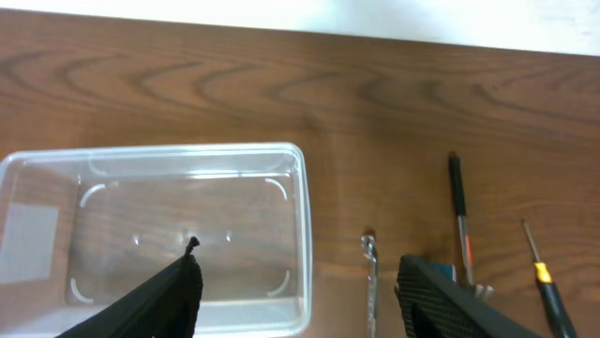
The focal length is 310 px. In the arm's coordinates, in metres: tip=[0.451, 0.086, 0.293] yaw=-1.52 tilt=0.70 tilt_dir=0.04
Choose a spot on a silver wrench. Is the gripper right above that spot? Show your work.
Silver wrench: pixel (367, 238)
Spot straight below the gripper: (296, 260)
Error right in the picture ≈ 0.091 m
Error up in the picture ≈ 0.026 m
Picture right, in the arm's axes = (cos(yaw), sin(yaw)) = (cos(-1.52), sin(-1.52)) = (0.051, -0.999)
Picture up, in the arm's axes = (-sin(yaw), cos(yaw)) = (0.999, 0.051)
Move = error right × picture right + error up × picture up = 0.091 × (0.051, -0.999) + 0.026 × (0.999, 0.051) = (0.031, -0.090) m
New position = tip + move = (0.451, 0.086) + (0.031, -0.090) = (0.482, -0.004) m
Length of the move = √(0.031² + (-0.090)²) = 0.095 m
Lined up (within 0.02 m)? 0.095 ≥ 0.02, so no
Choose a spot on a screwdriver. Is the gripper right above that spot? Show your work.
Screwdriver: pixel (559, 320)
Spot straight below the gripper: (296, 260)
Error right in the picture ≈ 0.310 m
Error up in the picture ≈ -0.068 m
Picture right, in the arm's axes = (cos(yaw), sin(yaw)) = (cos(-1.52), sin(-1.52)) = (0.051, -0.999)
Picture up, in the arm's axes = (-sin(yaw), cos(yaw)) = (0.999, 0.051)
Move = error right × picture right + error up × picture up = 0.310 × (0.051, -0.999) + (-0.068) × (0.999, 0.051) = (-0.052, -0.313) m
New position = tip + move = (0.451, 0.086) + (-0.052, -0.313) = (0.399, -0.227) m
Length of the move = √((-0.052)² + (-0.313)²) = 0.317 m
Lined up (within 0.02 m)? 0.317 ≥ 0.02, so no
